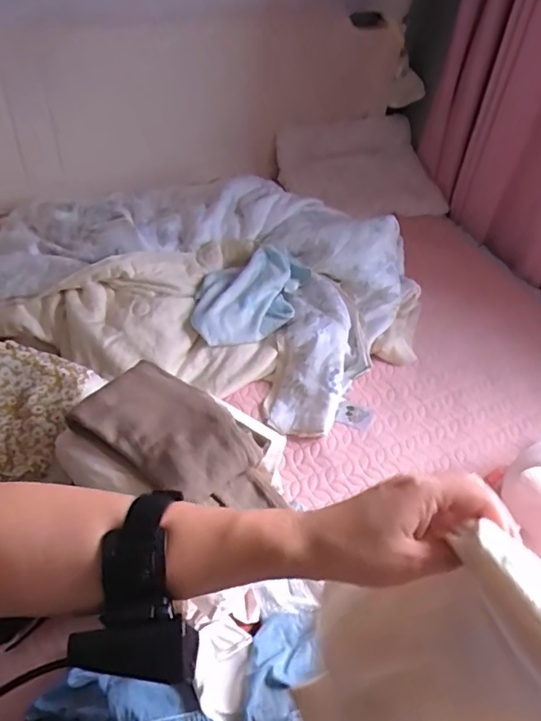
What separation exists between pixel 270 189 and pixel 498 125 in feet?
2.046

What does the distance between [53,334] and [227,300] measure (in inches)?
15.66

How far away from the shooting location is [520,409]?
1.204 m

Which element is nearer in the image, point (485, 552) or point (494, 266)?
point (485, 552)

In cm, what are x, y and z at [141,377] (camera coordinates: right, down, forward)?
(-18.5, 2.4, 77.2)

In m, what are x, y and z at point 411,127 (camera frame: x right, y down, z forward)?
(0.444, -0.732, 1.692)

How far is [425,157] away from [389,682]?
1502 millimetres

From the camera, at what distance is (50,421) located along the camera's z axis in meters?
0.836

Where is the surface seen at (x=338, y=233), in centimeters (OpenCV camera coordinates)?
(16.0, -29.9, 126.3)

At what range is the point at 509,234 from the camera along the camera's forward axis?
5.011 feet

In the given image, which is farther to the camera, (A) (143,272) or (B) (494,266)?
(B) (494,266)

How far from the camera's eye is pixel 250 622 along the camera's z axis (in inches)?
31.51

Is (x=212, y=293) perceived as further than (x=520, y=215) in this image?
No

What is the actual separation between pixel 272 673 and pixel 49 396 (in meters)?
0.528

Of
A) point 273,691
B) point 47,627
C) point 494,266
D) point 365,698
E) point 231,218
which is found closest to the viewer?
point 365,698

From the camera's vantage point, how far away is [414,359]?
1.256m

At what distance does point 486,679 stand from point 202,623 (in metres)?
0.451

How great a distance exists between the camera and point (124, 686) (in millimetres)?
684

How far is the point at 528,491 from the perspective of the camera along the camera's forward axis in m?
0.866

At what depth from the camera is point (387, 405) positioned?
1.186 metres

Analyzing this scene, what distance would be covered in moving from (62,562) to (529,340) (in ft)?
4.471

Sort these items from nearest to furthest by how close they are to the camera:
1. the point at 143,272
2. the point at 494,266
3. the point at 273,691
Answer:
the point at 273,691
the point at 143,272
the point at 494,266

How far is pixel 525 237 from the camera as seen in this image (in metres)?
1.484
